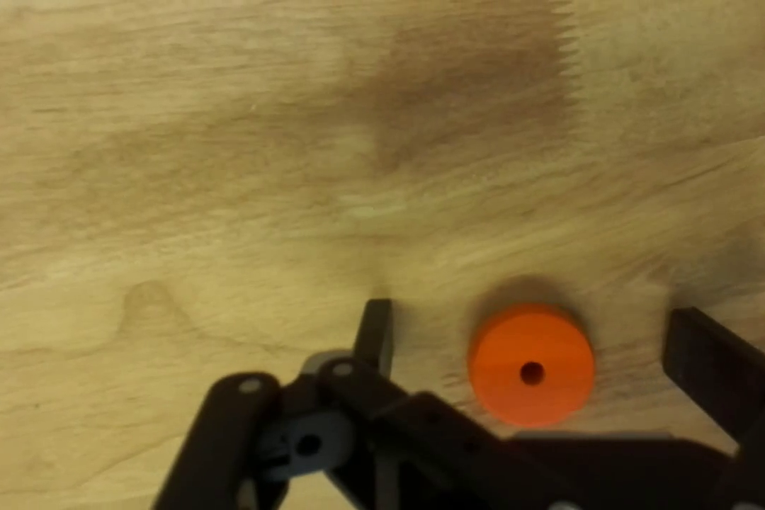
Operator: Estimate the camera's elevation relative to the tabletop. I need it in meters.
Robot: 0.15 metres
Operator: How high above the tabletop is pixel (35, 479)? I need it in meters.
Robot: 0.00 metres
